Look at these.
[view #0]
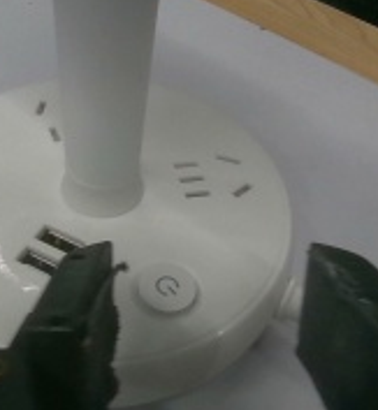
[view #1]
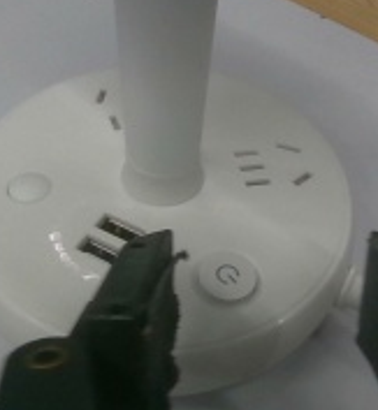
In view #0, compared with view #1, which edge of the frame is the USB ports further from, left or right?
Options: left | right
right
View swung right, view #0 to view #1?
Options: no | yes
no
